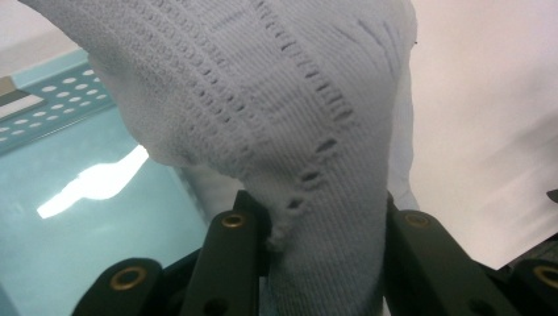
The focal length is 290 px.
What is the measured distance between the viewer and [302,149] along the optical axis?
68mm

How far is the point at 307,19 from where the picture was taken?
0.232 ft

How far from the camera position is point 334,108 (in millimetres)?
67

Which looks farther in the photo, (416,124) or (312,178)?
(416,124)

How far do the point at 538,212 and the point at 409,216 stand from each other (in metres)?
0.42

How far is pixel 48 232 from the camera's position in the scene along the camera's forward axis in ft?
0.89

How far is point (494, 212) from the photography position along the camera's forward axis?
35.6cm

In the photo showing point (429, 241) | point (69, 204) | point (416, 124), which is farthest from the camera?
point (416, 124)

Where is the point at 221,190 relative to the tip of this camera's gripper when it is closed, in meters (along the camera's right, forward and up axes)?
(-0.069, 0.184, -0.026)

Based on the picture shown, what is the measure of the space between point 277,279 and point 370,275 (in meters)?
0.02

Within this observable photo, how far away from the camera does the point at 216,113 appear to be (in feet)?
0.23

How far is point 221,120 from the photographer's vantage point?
0.234 feet

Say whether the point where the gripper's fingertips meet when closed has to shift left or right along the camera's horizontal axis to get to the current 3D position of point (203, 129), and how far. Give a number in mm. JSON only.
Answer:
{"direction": "left", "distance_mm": 29}

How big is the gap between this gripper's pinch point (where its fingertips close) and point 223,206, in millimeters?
202

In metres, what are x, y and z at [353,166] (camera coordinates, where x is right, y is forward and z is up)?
(0.018, 0.068, -0.002)

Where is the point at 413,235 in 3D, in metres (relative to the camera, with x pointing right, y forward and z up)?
(0.032, 0.068, -0.018)

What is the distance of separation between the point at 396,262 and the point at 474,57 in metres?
0.38

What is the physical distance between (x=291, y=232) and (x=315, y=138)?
0.02 m

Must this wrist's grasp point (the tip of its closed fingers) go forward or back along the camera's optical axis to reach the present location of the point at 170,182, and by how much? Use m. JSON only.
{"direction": "forward", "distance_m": 0.175}

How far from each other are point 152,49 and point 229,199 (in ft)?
0.78

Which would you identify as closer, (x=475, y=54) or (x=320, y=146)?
(x=320, y=146)

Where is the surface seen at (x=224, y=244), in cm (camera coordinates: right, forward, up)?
(-1.3, 6.6, -2.0)

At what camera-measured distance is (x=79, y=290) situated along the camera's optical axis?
0.27 m

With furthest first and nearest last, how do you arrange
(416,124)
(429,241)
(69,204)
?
(416,124) → (69,204) → (429,241)

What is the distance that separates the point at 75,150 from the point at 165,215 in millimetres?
105

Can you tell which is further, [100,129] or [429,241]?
[100,129]

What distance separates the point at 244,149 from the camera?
7.0cm
